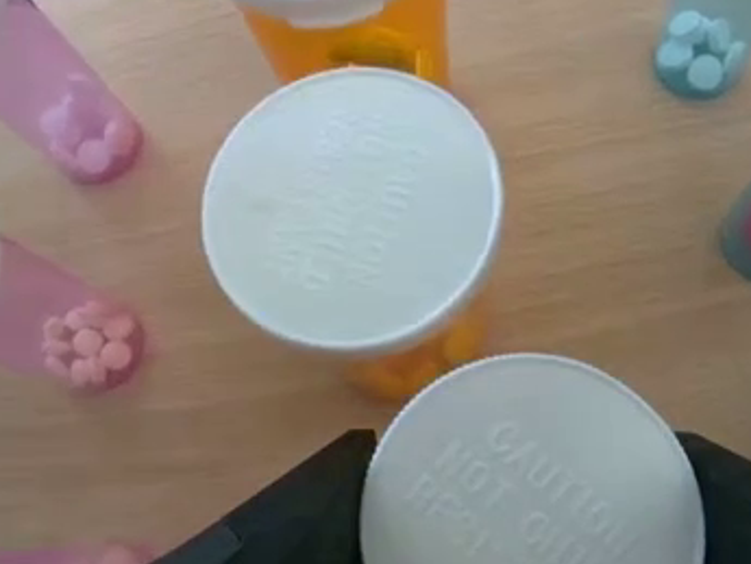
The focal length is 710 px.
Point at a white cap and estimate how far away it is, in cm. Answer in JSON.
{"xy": [353, 181], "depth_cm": 10.3}
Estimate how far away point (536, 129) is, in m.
0.18
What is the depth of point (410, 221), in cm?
10.3
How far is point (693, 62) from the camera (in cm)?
17.1
